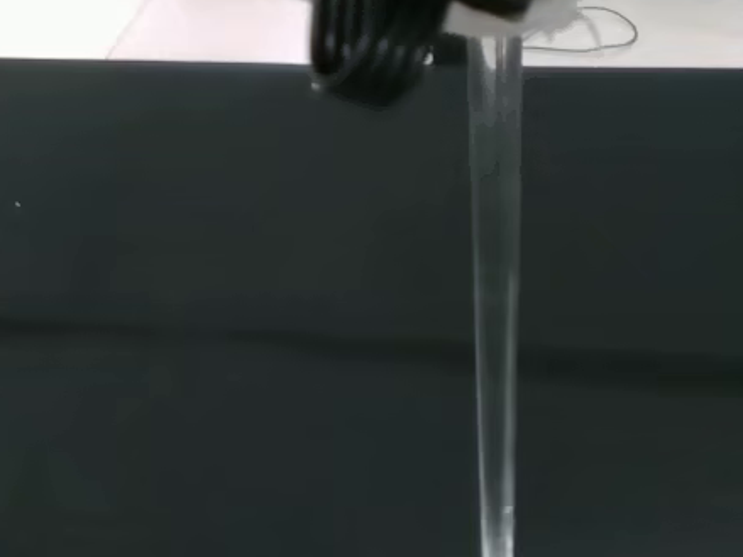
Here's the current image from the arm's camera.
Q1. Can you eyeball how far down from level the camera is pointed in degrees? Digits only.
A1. 39

